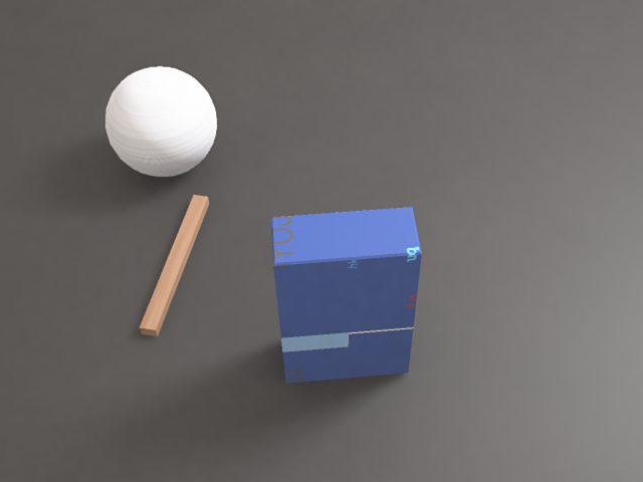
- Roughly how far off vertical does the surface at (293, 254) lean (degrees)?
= 90
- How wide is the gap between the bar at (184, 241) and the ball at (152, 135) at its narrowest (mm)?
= 14
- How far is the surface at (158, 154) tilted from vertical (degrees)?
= 8
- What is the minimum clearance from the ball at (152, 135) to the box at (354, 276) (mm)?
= 113
